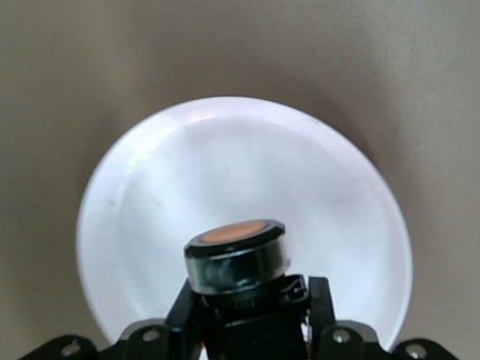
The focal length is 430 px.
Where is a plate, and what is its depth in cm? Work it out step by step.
Pixel: (210, 162)
Endpoints: (78, 217), (405, 224)
Size in the image = √((405 - 78)² + (224 - 217)²) = 327 px
Physical size ≈ 18.1 cm
Depth = focal length · physical size / size in the image = 430 · 18.1 / 327 = 23.8 cm
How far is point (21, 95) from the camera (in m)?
0.254
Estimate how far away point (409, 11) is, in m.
0.216
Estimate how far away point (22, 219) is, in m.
0.269
